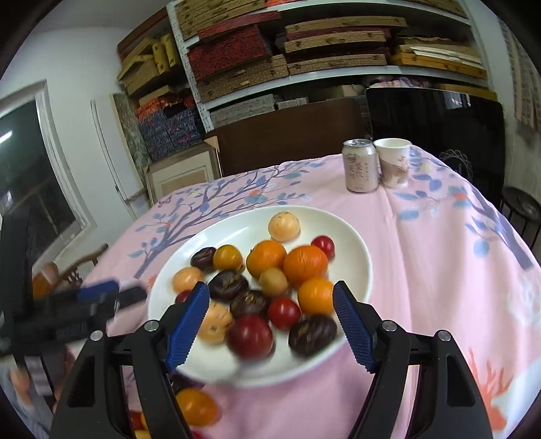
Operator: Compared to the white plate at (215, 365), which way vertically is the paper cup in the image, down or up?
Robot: up
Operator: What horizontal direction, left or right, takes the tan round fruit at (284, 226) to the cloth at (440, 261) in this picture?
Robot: right
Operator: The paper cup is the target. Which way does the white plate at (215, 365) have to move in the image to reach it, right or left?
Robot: right
